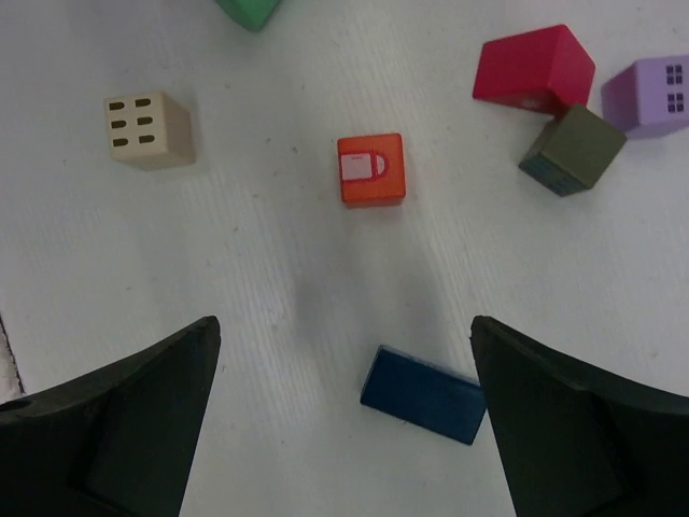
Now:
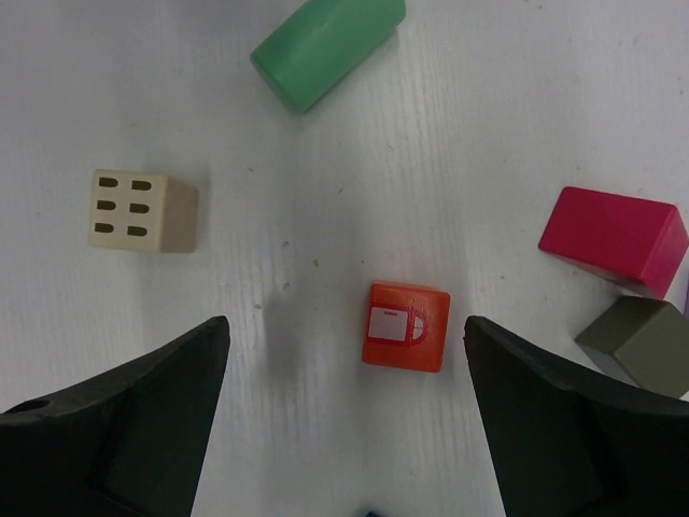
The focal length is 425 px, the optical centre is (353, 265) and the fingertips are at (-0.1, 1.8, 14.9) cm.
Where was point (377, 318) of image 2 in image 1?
[347, 164]
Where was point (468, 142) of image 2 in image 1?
[398, 26]
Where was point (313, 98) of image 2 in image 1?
[266, 13]
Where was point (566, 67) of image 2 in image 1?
out of view
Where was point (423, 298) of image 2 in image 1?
[380, 141]
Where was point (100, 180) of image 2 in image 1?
[110, 105]
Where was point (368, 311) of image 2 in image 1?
[339, 161]
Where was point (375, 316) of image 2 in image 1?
[345, 162]
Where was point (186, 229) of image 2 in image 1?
[186, 141]
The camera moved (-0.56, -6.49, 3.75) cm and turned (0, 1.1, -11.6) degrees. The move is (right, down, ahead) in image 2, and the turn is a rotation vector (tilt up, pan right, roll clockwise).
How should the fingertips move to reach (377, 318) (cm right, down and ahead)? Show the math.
Match in image 1: (347, 164)
Lens distortion: small
Without the rotation = (347, 164) rotated by (0, -1.1, 11.6) degrees = (359, 164)
Shift in y = 164 - 318 = -154 px
Pixels from centre = 164 - 265 = -101 px
Depth = (focal length × move down - pixels from centre × move ahead) / shift = (425 × (-6.49) - (-101) × 3.75) / (-154) = (-2758.25 - (-378.75)) / (-154) = -2379.5 / (-154) = 15.5 cm
Right of the camera = (x - centre x) × depth / focal length = (377 - 353) × 15.5 / 425 = 0.9 cm
Down from the camera = (y - centre y) × depth / focal length = (318 - 265) × 15.5 / 425 = 1.9 cm
From the fingertips = (right, down, depth) - fingertips = (0.9, 1.9, 15.5) - (-0.1, 1.8, 14.9) = (1.0, 0.1, 0.6) cm
Would the fingertips close on that exact spot? yes
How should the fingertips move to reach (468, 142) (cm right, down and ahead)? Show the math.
Match in image 1: (398, 26)
Lens distortion: small
Without the rotation = (398, 26) rotated by (0, -1.1, 11.6) degrees = (437, 40)
Shift in y = 40 - 142 = -102 px
Pixels from centre = 40 - 265 = -225 px
Depth = (focal length × move down - pixels from centre × move ahead) / shift = (425 × (-6.49) - (-225) × 3.75) / (-102) = (-2758.25 - (-843.75)) / (-102) = -1914.5 / (-102) = 18.8 cm
Right of the camera = (x - centre x) × depth / focal length = (468 - 353) × 18.8 / 425 = 5.1 cm
Down from the camera = (y - centre y) × depth / focal length = (142 - 265) × 18.8 / 425 = -5.4 cm
From the fingertips = (right, down, depth) - fingertips = (5.1, -5.4, 18.8) - (-0.1, 1.8, 14.9) = (5.2, -7.2, 3.9) cm
Would the fingertips close on that exact spot? no
